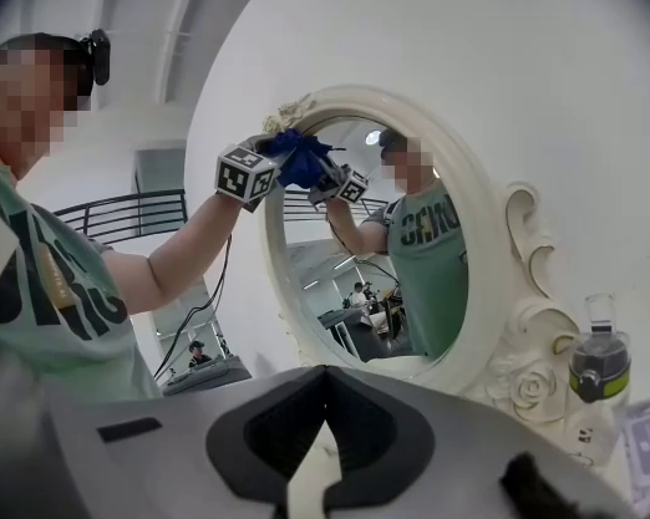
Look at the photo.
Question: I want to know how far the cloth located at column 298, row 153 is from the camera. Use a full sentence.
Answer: In camera coordinates, the cloth located at column 298, row 153 has a depth of 38.5 centimeters.

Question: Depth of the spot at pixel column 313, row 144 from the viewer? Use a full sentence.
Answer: The picture puts the spot at pixel column 313, row 144 at a depth of 38.0 centimeters.

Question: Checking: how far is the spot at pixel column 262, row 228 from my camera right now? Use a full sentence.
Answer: The scene depth at the spot at pixel column 262, row 228 is 51.4 centimeters.

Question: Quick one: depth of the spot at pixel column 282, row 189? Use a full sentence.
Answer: The spot at pixel column 282, row 189 is at a depth of 49.6 centimeters.

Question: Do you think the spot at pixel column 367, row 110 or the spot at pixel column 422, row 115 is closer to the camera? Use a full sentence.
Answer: Comparing how far the spot at pixel column 367, row 110 and the spot at pixel column 422, row 115 are from the camera, the nearer is the spot at pixel column 422, row 115.

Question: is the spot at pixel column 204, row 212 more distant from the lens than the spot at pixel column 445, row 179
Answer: Yes.

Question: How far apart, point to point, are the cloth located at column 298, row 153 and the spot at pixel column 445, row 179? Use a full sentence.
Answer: distance from the cloth located at column 298, row 153 to the spot at pixel column 445, row 179 is roughly 31.3 centimeters

